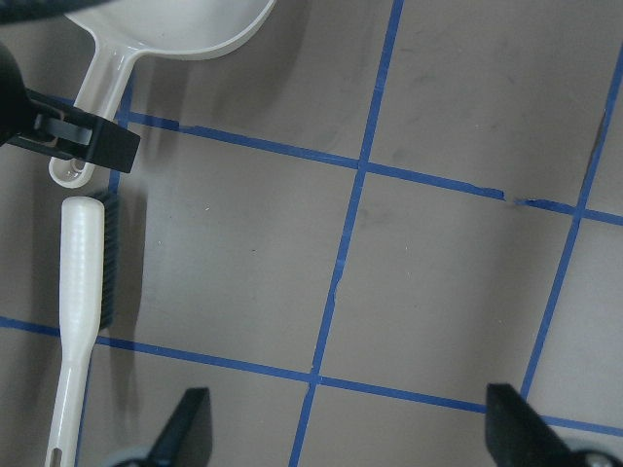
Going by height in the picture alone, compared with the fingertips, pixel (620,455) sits lower.
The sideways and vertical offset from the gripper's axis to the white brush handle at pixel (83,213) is 22.0 cm left and 5.3 cm up.
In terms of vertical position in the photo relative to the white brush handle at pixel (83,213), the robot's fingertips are further down.
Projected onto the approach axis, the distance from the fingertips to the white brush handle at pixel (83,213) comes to 25.2 cm.
